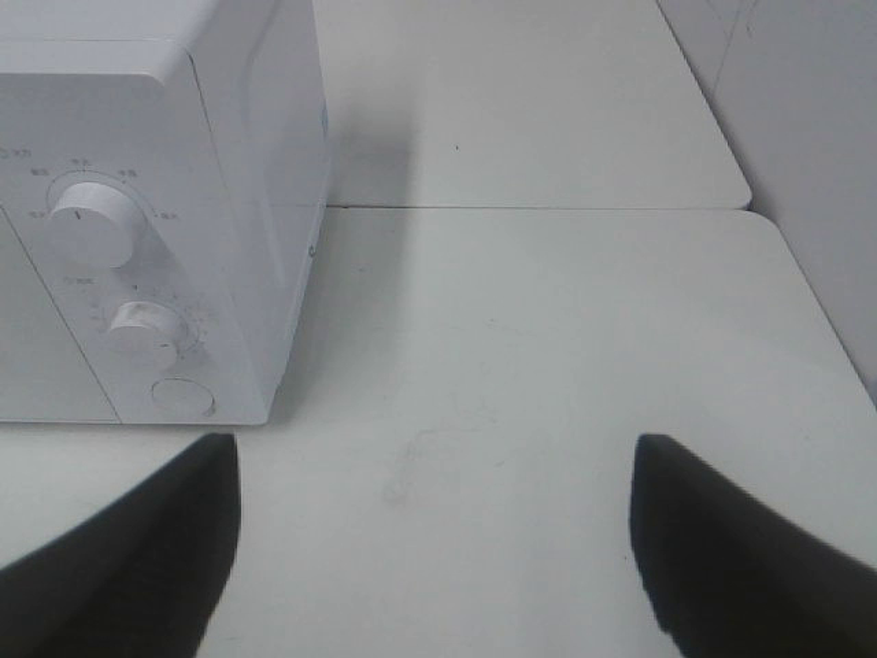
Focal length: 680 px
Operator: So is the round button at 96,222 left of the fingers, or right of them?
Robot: Left.
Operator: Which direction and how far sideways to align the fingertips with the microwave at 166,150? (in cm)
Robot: 11.2 cm left.
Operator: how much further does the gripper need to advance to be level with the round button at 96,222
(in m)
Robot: Approx. 0.194 m.
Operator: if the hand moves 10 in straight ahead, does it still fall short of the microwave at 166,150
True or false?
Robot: False.
